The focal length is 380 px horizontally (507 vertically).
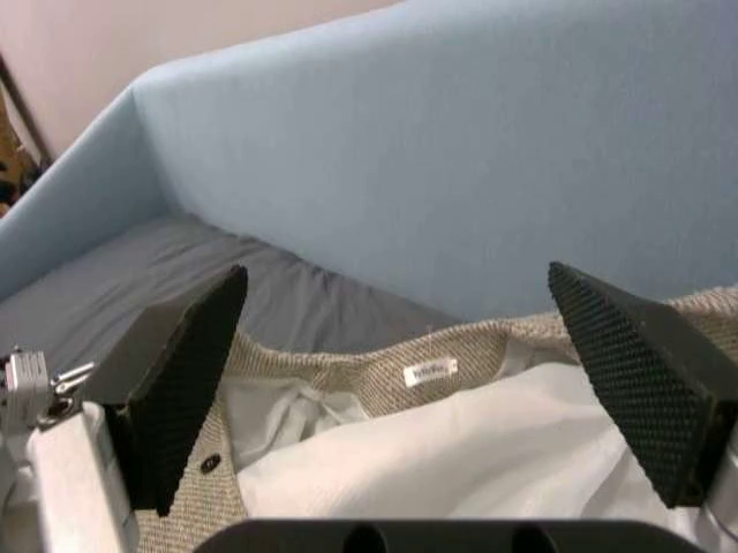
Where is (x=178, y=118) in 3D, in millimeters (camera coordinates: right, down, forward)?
(-553, -357, 1098)

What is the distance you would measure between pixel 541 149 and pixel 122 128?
131.4cm

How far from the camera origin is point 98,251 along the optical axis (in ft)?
3.890

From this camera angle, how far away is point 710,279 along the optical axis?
0.400 m

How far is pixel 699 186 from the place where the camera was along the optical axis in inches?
14.95

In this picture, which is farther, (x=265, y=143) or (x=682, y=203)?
(x=265, y=143)

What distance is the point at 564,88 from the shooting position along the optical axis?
0.428 meters

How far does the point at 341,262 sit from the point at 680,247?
0.575m

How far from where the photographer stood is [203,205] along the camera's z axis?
120.4cm

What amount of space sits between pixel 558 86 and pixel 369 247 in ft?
1.306

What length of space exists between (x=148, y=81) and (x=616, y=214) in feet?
4.225

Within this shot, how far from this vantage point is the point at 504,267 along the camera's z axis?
22.13 inches

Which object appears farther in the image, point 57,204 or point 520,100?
point 57,204

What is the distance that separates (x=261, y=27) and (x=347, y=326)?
635 millimetres

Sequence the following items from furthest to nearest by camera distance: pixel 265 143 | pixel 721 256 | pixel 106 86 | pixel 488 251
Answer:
pixel 106 86 → pixel 265 143 → pixel 488 251 → pixel 721 256

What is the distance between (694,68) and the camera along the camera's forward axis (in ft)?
1.154

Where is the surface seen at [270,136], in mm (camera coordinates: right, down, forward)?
(-212, -238, 833)

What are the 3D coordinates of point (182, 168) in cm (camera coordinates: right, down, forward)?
(-58.7, -26.6, 119.7)

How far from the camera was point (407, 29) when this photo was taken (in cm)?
54.1

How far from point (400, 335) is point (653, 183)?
37.0 cm

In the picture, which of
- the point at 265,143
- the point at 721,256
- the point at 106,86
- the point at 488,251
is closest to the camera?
the point at 721,256

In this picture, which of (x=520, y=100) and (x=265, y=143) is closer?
(x=520, y=100)

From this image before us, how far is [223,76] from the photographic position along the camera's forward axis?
2.861ft
